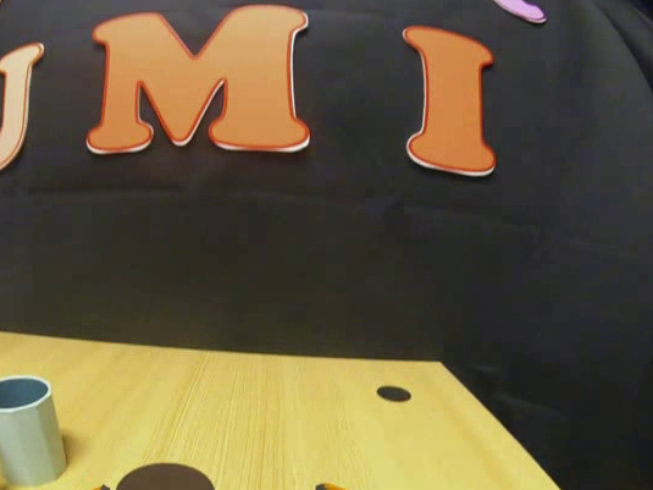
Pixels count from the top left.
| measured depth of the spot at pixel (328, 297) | 63.8 centimetres. |
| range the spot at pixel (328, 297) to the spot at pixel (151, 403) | 33.6 centimetres. |
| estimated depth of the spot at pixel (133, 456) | 29.9 centimetres. |
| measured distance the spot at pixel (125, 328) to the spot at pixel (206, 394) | 25.4 centimetres. |
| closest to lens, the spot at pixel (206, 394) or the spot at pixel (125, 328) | The spot at pixel (206, 394). |
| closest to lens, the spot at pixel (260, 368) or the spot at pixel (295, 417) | The spot at pixel (295, 417). |
